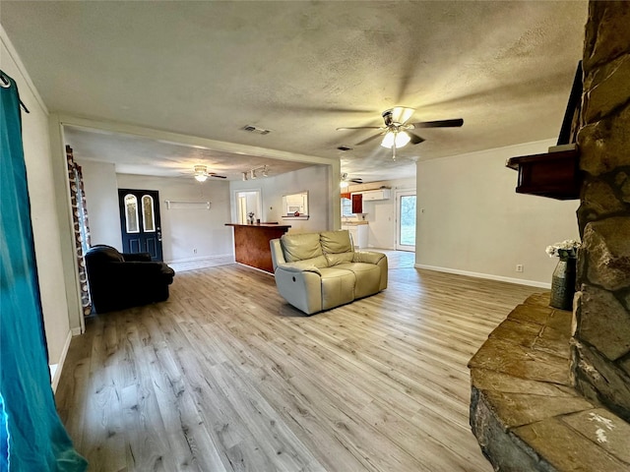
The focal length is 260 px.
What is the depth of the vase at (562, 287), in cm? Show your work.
Edge pixels: (567, 258), (561, 309)
Actual size ≈ 36.1 cm
Size in the image = sqrt((567 - 561)^2 + (309 - 258)^2) = 51 px
Depth = focal length * actual size / size in the image = 260 * 36.1 / 51 = 184.0 cm
